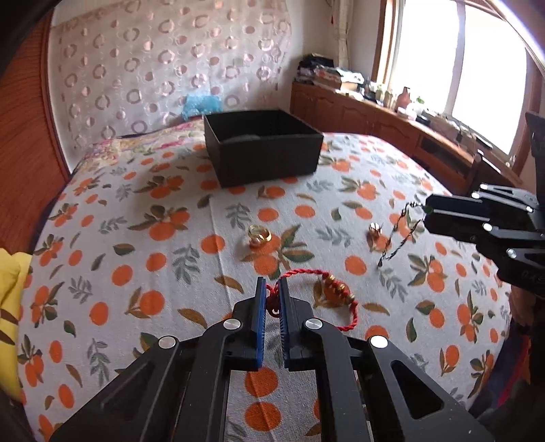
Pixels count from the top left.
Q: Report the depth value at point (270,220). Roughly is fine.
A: 0.20 metres
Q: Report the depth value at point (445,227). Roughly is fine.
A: 0.11 metres
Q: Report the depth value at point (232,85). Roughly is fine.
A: 1.64 metres
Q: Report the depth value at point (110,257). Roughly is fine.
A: 0.15 metres
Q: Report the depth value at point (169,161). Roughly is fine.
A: 0.27 metres
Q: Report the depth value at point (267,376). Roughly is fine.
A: 0.11 metres
